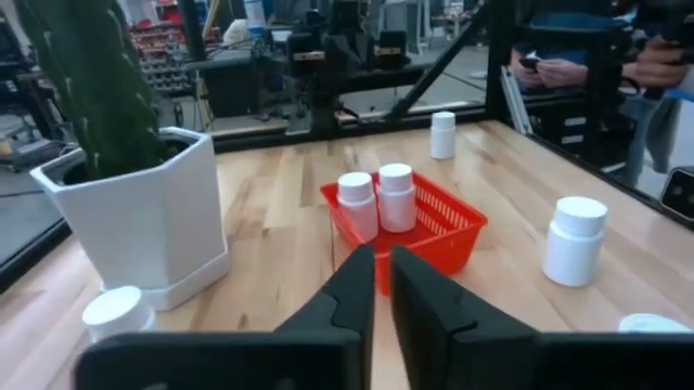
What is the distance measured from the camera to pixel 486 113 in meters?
0.74

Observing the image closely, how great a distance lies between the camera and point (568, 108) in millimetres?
762

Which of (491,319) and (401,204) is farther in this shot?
(401,204)

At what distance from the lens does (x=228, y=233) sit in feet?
1.50

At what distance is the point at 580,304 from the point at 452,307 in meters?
0.30

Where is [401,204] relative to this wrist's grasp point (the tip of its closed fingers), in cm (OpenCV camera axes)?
(4.6, -1.3, 27.5)

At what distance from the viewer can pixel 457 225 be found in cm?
35.0

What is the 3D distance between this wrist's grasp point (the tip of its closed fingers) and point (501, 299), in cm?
24.8

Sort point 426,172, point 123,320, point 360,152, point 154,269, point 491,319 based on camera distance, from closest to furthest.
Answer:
1. point 491,319
2. point 123,320
3. point 154,269
4. point 426,172
5. point 360,152

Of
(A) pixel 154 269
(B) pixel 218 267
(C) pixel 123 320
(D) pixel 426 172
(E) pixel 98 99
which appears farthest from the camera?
(D) pixel 426 172

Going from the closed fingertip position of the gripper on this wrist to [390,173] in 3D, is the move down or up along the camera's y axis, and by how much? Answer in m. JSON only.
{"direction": "up", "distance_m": 0.046}

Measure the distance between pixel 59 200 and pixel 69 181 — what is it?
0.163 ft

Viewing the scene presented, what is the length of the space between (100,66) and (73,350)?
24.2 centimetres

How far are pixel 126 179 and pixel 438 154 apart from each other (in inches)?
18.04

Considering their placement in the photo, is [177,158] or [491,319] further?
[177,158]

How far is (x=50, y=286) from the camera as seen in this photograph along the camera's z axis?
1.247 ft

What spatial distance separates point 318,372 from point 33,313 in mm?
451

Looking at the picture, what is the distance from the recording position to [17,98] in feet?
9.45

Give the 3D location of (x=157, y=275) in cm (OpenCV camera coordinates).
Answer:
(-17.4, 7.0, 31.5)

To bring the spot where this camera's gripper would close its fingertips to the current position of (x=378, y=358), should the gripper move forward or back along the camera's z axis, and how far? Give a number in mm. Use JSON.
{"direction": "forward", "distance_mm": 158}

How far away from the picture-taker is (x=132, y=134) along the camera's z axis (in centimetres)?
29.1

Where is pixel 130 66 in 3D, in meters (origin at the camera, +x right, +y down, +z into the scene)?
(-0.178, -0.107, 0.282)

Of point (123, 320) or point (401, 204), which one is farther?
point (401, 204)

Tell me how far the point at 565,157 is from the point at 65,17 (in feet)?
2.04

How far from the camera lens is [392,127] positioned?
0.71 m

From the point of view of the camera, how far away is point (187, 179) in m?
0.31

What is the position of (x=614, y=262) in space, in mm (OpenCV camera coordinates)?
(258, 63, 339)
